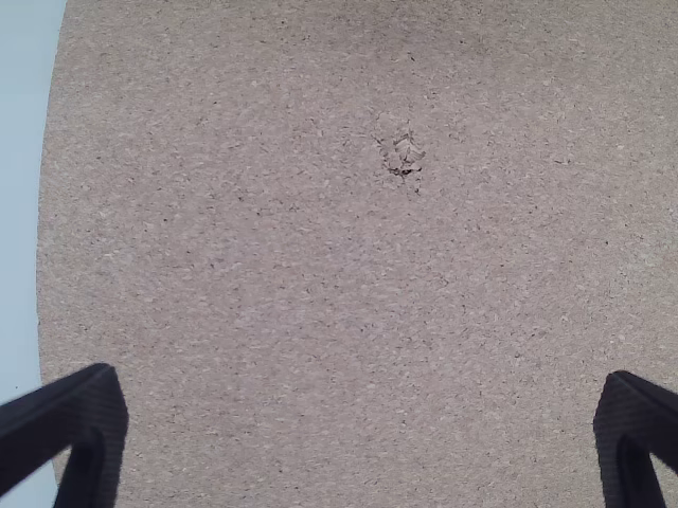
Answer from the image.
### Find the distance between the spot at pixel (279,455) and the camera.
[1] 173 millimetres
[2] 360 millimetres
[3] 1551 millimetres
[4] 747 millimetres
[1]

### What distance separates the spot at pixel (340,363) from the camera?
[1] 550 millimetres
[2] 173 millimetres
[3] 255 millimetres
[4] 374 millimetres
[2]

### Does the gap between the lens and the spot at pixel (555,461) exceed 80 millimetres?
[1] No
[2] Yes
[2]

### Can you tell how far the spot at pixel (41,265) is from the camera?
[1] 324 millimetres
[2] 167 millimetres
[2]

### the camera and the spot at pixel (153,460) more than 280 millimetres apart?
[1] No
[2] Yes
[1]

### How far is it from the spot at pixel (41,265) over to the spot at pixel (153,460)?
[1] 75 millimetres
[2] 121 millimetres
[1]

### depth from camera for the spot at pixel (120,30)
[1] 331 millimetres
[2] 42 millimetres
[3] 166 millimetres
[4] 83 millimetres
[3]

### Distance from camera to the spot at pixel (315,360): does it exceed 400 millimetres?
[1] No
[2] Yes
[1]

